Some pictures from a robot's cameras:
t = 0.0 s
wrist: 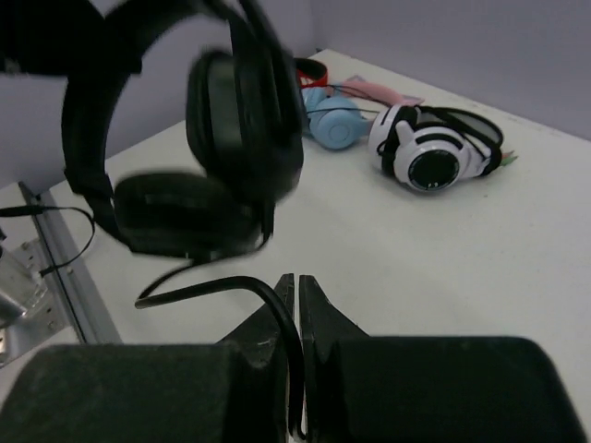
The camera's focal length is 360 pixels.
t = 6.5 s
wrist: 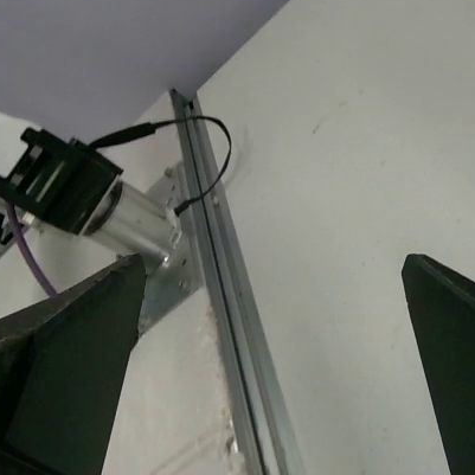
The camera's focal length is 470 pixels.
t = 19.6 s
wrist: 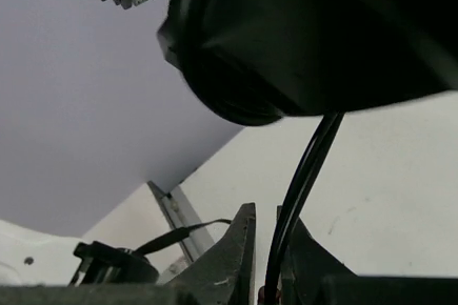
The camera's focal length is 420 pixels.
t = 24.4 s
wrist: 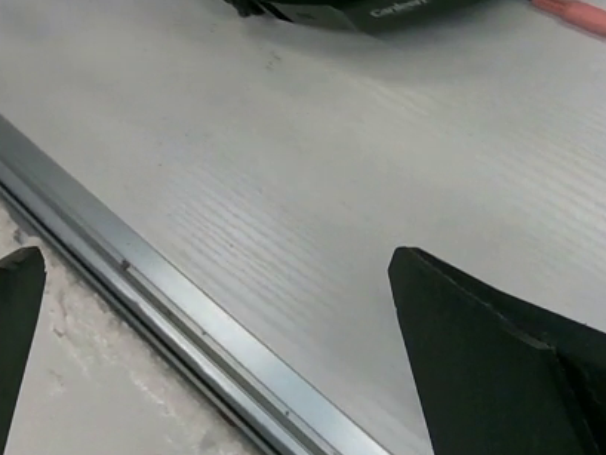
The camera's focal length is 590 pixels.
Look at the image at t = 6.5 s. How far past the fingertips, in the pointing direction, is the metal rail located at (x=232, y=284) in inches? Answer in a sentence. Projected onto the approach axis, the distance from the fingertips to the metal rail located at (x=232, y=284) comes to 5.0 inches.
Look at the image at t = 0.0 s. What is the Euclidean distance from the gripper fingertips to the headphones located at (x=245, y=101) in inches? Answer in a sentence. The headphones located at (x=245, y=101) are located 3.8 inches from the end effector's fingertips.
